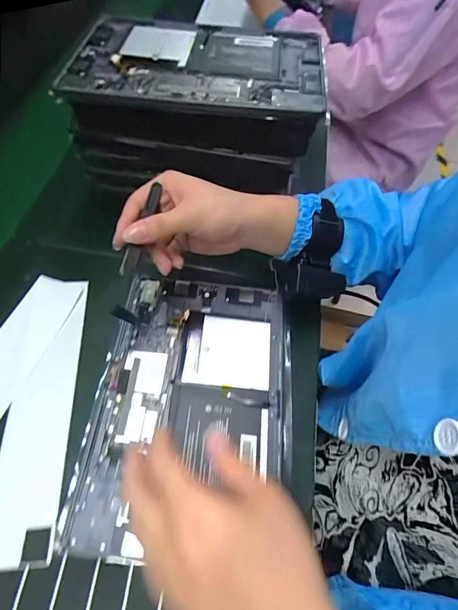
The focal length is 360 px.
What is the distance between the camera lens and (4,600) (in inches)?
10.67

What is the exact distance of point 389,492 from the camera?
257 mm

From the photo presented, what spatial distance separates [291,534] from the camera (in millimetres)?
184

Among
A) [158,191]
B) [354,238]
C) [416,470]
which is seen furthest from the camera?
[354,238]

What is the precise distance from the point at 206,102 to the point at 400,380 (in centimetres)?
28.4

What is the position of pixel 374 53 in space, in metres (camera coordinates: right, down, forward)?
(0.223, -0.387, 0.551)

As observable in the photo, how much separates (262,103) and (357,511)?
1.194 ft

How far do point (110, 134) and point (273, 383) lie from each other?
311 millimetres

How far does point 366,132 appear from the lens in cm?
72.1

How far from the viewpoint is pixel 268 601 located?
0.164 metres

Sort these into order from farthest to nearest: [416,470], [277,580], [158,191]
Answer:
1. [158,191]
2. [416,470]
3. [277,580]

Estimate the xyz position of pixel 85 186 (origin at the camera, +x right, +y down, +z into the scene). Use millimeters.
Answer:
(-182, -150, 454)

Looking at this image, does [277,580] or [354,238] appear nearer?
[277,580]

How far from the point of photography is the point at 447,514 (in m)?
0.204

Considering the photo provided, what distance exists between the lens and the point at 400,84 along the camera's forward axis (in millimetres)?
605

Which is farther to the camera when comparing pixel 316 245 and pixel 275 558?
pixel 316 245

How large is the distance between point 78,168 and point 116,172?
0.155 feet

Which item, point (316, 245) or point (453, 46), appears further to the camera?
point (453, 46)

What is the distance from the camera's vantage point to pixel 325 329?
2.515 ft

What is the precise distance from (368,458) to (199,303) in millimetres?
216

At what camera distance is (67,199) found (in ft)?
1.559

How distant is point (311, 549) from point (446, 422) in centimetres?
10.3

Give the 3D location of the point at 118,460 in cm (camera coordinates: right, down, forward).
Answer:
(-9.3, 13.0, 30.0)
